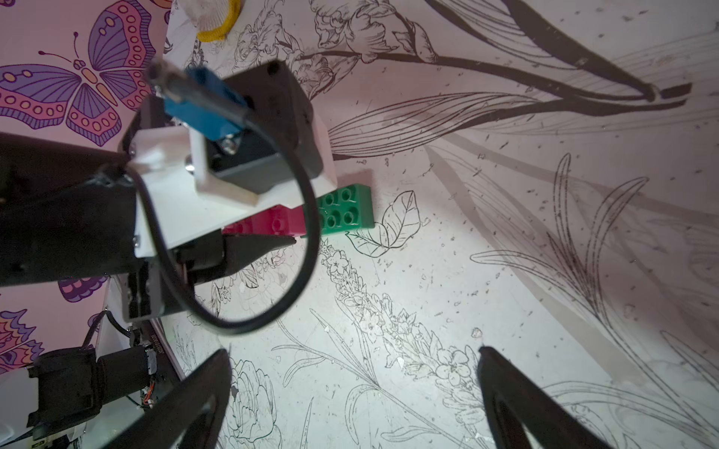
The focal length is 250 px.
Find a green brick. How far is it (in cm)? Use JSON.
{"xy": [345, 204], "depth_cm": 19.1}
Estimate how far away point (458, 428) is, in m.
0.159
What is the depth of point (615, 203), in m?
0.122
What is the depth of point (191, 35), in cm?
39.8
